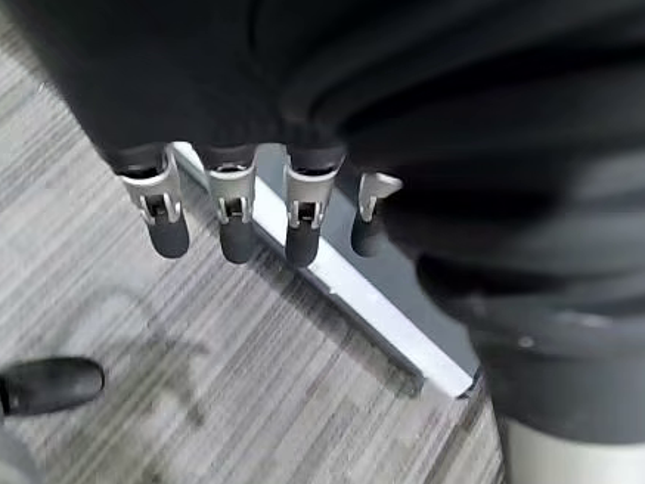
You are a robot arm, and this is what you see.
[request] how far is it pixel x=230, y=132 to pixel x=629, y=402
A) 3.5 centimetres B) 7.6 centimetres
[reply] B
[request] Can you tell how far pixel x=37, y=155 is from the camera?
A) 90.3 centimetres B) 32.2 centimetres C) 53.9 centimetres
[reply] C
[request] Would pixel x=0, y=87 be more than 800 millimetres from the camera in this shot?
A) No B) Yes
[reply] A
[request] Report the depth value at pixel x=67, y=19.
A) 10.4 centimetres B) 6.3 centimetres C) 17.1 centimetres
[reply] B
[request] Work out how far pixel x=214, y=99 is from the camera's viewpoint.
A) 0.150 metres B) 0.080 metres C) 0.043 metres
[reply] B
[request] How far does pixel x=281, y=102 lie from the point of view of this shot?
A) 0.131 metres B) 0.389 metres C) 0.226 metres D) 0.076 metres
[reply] D
